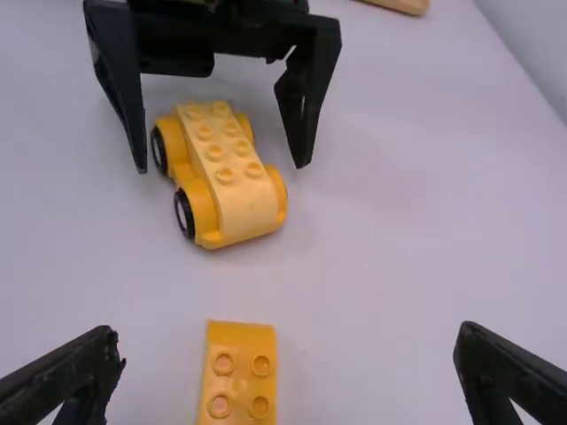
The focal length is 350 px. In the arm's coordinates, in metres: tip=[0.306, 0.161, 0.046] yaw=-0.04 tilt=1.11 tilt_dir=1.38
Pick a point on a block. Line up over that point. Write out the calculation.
Block: at (236, 372)
Spot straight below the gripper: (243, 386)
Gap right in the picture ≈ -0.003 m
Gap up in the picture ≈ 0.006 m
Picture right, in the arm's axes = (cos(yaw), sin(yaw)) = (cos(-0.04), sin(-0.04)) = (0.999, -0.040)
Picture up, in the arm's axes = (-sin(yaw), cos(yaw)) = (0.040, 0.999)
Move = gap right * picture right + gap up * picture up = -0.003 * (0.999, -0.040) + 0.006 * (0.040, 0.999) = (-0.003, 0.006) m
Goal = tip + move = (0.306, 0.161) + (-0.003, 0.006) = (0.303, 0.167) m
Distance to move = sqrt((-0.003)^2 + 0.006^2) = 0.007 m
Lined up to begin with (within 0.02 m)? 0.007 < 0.02, so yes
